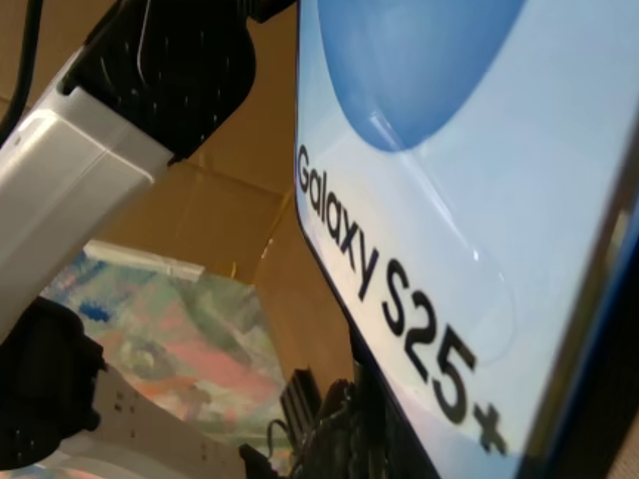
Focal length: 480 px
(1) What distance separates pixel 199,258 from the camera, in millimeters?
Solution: It's roughly 1018 mm from the lens.
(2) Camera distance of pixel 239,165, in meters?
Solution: It's about 0.932 m away.
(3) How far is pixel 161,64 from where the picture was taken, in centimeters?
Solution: 19.3 cm, roughly.
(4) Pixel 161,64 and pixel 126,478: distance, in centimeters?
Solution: It comes to 34.1 cm.
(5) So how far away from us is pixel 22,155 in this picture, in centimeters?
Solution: Its depth is about 21.0 cm.
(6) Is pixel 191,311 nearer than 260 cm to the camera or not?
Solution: Yes.
